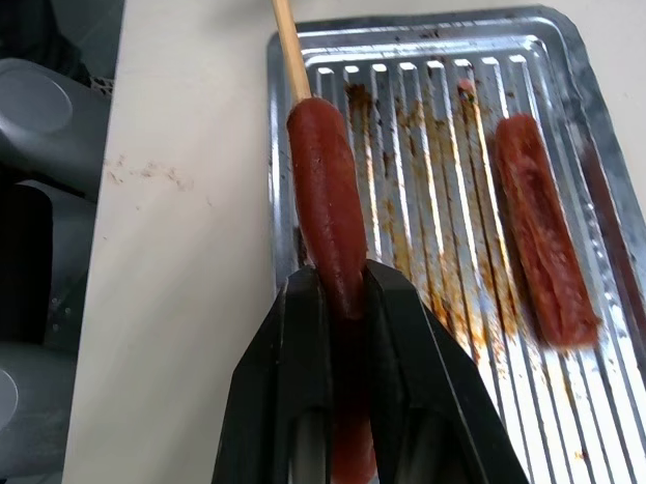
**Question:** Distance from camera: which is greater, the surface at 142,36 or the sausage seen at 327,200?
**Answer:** the surface at 142,36

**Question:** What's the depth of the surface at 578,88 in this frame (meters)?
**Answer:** 0.177 m

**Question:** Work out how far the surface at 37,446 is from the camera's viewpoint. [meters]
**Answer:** 0.284 m

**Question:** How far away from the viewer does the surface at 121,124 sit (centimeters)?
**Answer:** 19.0 cm

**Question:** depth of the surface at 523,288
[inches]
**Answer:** 6.3 in

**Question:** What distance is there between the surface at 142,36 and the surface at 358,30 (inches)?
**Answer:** 4.3 in

